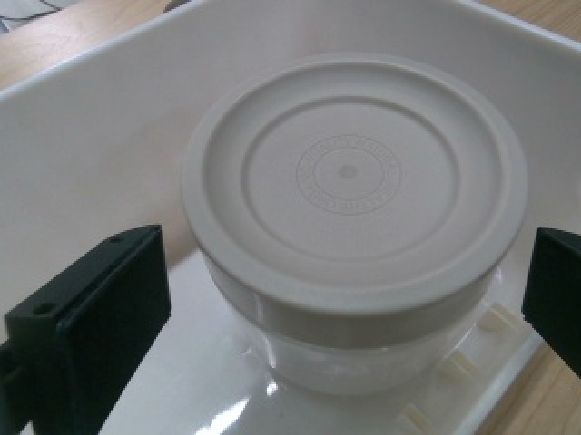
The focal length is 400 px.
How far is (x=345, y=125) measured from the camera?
0.103m

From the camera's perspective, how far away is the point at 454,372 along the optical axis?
14.4 cm

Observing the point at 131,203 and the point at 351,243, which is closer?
the point at 351,243

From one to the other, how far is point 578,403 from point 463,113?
11.8cm

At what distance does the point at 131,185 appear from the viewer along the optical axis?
157mm

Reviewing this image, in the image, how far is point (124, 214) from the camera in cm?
16.2

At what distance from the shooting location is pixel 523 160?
0.280 ft

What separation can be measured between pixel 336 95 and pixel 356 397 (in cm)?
10.7

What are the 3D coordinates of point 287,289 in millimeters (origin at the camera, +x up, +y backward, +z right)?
(-13, -73, 0)

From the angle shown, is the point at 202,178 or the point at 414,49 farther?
the point at 414,49

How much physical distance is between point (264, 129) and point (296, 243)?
3.5 centimetres

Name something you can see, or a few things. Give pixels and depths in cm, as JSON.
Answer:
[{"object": "jar lid", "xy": [353, 182], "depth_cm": 9.3}]

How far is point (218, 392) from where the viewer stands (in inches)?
5.93

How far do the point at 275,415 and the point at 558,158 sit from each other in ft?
0.434

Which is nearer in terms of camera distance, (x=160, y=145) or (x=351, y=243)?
(x=351, y=243)

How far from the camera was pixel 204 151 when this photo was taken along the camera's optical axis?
9.5 cm

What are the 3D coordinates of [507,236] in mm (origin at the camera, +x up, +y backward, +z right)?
(-4, -76, 43)

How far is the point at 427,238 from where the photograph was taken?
0.267 feet
